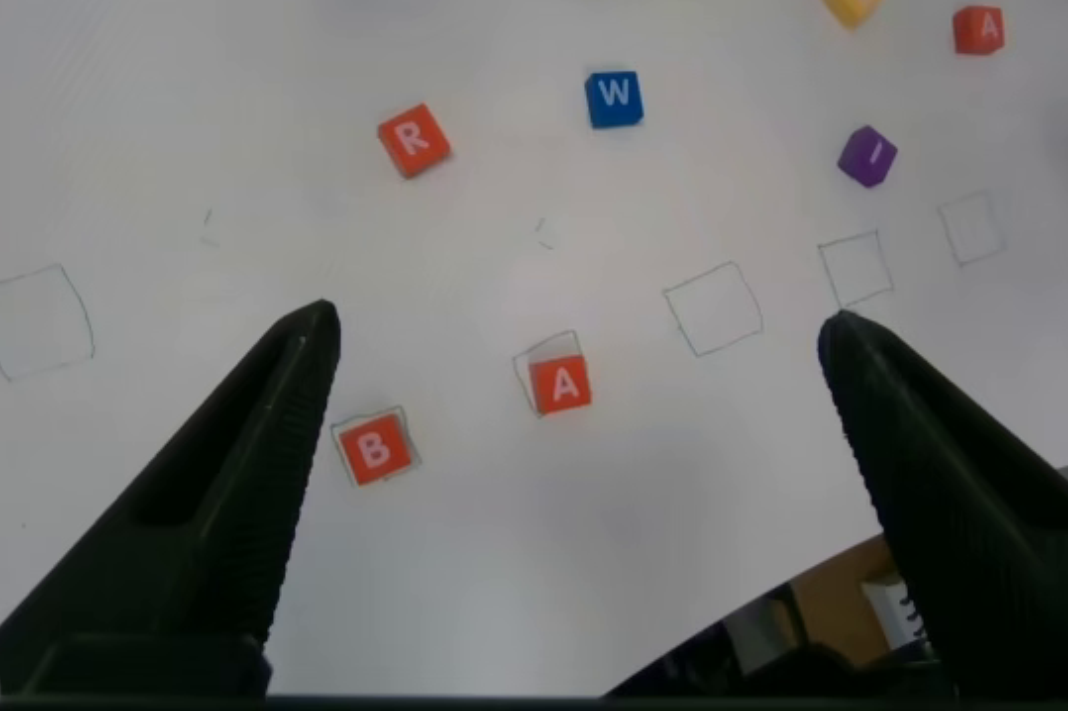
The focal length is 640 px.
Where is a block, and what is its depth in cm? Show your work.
Pixel: (411, 135)
Edge pixels: (400, 116), (429, 165)
Size in the image = √((429 - 400)² + (165 - 116)²) = 57 px
Real size ≈ 3.1 cm
Distance from the camera = focal length · real size / size in the image = 640 · 3.1 / 57 = 34.8 cm
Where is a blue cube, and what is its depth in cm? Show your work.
Pixel: (613, 94)
Edge pixels: (611, 72), (617, 125)
Size in the image = √((617 - 611)² + (125 - 72)²) = 53 px
Real size ≈ 3.2 cm
Distance from the camera = focal length · real size / size in the image = 640 · 3.2 / 53 = 38.6 cm
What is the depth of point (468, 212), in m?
0.376
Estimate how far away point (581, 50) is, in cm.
40.0
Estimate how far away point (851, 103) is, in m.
0.451
